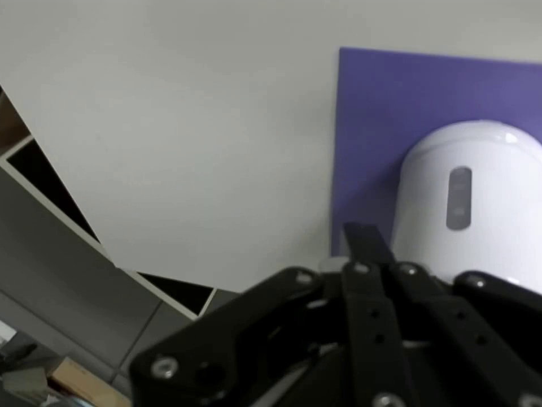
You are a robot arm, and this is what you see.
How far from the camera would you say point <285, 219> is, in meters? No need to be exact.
Point <285, 219> sits about 0.55 m away.
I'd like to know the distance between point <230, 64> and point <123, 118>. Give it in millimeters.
It comes to 184 mm.
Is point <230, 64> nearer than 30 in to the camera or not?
yes
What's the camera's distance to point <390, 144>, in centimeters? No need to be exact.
Looks like 41 cm.
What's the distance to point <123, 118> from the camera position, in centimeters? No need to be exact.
53 cm.
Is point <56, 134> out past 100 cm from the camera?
no
